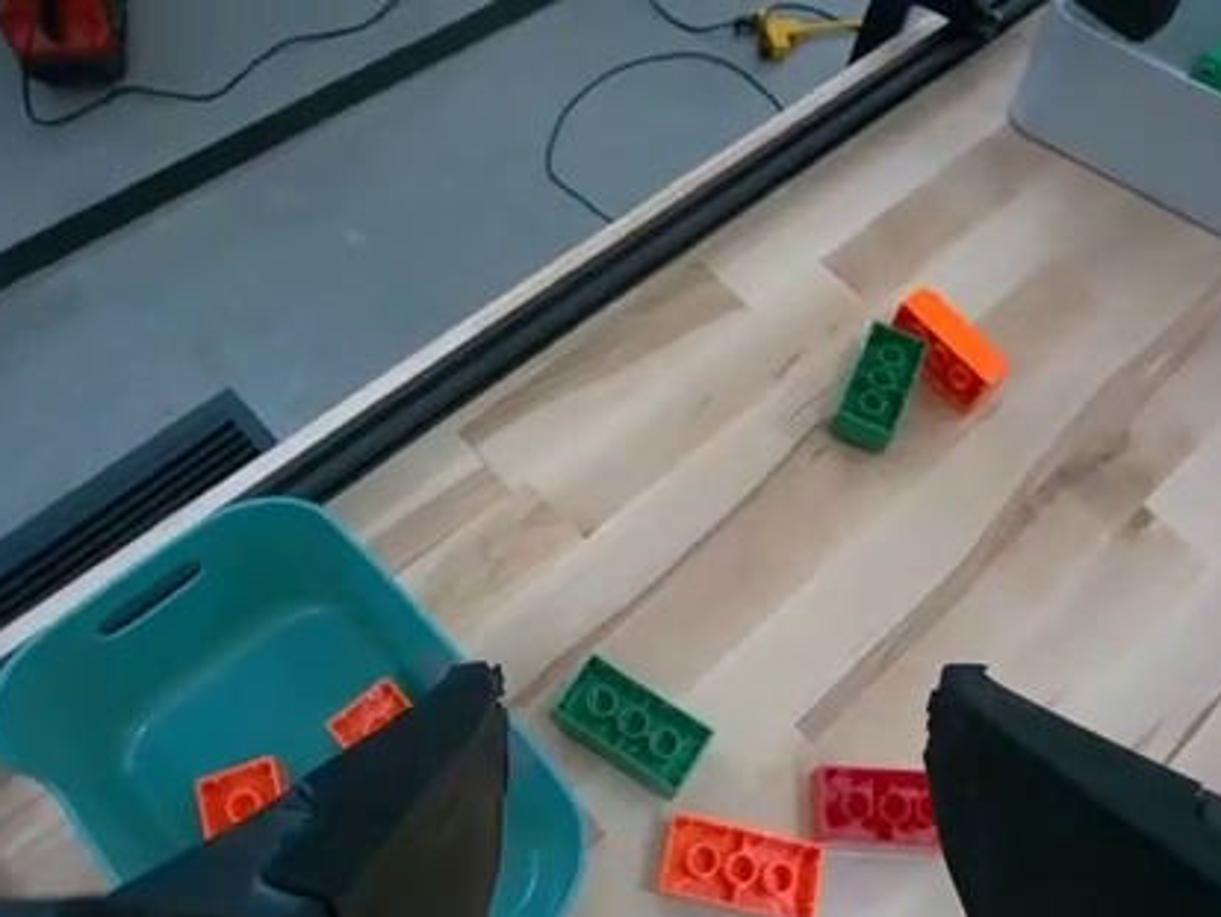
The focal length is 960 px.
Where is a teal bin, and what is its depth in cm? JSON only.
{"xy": [190, 676], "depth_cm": 41.6}
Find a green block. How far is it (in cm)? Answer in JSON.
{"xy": [620, 720], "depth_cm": 40.9}
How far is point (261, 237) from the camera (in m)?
1.566
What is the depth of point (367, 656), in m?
0.429
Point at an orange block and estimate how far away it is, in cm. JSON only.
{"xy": [732, 868], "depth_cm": 39.6}
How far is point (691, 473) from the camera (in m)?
0.486
